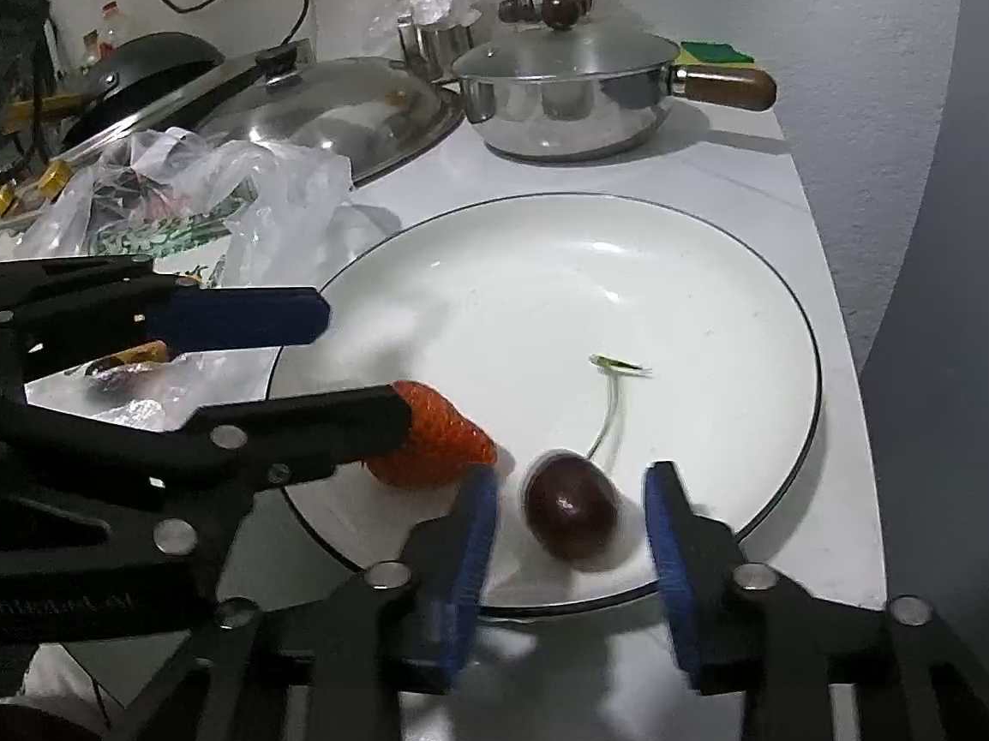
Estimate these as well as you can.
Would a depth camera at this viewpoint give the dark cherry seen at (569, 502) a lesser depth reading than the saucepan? yes
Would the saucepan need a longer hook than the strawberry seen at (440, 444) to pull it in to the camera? yes
